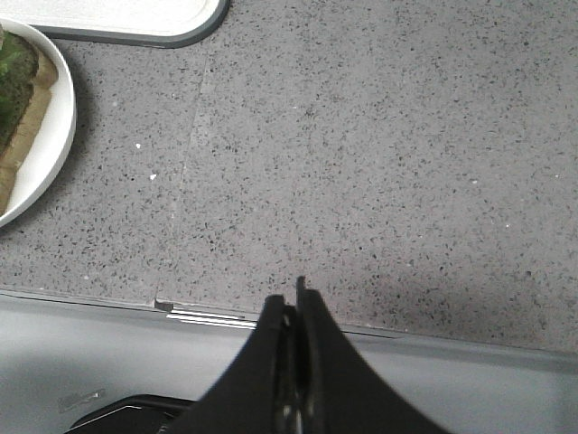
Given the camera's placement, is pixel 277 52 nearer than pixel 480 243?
No

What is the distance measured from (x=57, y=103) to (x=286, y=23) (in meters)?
0.183

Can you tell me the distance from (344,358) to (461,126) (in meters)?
0.272

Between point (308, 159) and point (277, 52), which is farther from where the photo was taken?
point (277, 52)

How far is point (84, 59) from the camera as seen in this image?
350 mm

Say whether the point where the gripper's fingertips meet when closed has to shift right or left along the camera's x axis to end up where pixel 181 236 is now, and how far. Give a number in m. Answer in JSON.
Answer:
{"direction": "left", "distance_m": 0.074}

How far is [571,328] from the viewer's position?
0.266m

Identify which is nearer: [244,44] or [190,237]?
[190,237]

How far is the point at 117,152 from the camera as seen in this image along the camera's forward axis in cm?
32.2

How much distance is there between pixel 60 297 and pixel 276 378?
262 mm

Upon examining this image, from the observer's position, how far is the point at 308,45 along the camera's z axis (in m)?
0.344

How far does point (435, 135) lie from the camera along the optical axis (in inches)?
12.30

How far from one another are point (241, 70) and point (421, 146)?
0.145m

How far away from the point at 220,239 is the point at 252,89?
116 mm

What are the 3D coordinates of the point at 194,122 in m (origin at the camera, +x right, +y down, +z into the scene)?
(-0.067, -0.062, 0.327)

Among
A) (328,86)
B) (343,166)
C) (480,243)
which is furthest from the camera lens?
(328,86)

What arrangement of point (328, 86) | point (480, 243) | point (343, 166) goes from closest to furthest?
point (480, 243) → point (343, 166) → point (328, 86)

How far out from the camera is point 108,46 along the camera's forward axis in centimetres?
35.3

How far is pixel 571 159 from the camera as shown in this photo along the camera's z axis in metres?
0.301

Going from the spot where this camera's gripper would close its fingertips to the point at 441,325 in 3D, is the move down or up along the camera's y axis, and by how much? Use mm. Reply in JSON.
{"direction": "down", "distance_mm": 40}

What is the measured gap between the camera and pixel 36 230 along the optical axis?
0.306 meters

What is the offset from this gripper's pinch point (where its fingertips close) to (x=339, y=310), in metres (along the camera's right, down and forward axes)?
(0.030, 0.033, 0.160)

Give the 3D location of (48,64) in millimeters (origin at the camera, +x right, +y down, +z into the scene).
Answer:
(-176, -105, 332)

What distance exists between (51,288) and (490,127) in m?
0.316

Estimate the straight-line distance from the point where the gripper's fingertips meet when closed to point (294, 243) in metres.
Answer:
0.177

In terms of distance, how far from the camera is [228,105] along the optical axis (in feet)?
1.082

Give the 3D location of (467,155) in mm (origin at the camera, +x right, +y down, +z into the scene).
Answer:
(124, -35, 306)
